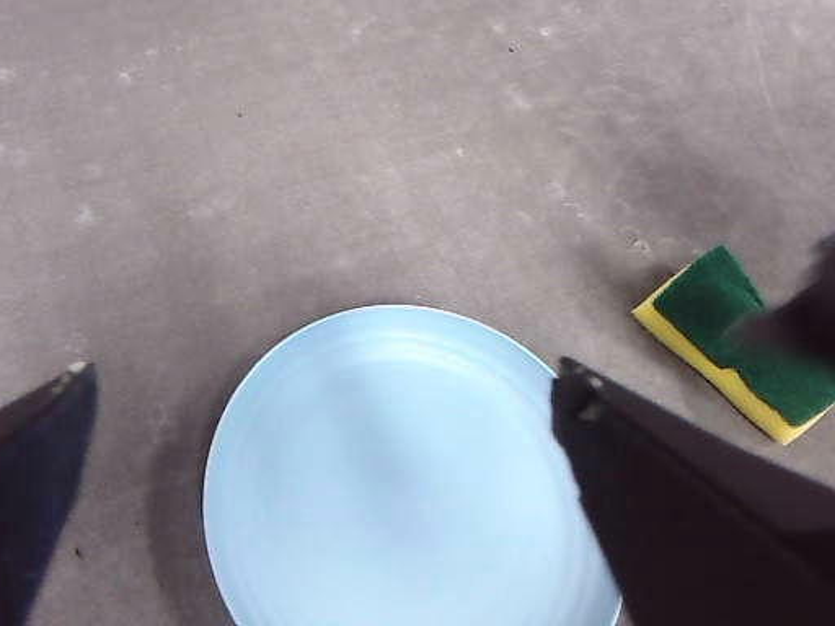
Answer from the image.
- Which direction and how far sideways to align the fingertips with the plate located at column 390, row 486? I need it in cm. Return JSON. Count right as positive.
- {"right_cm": 3.3}
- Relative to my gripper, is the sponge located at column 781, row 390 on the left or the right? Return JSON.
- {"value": "right"}
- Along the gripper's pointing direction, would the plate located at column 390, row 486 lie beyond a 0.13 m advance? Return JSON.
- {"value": true}
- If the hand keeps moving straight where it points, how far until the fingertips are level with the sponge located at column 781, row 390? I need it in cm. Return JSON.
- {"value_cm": 23.0}
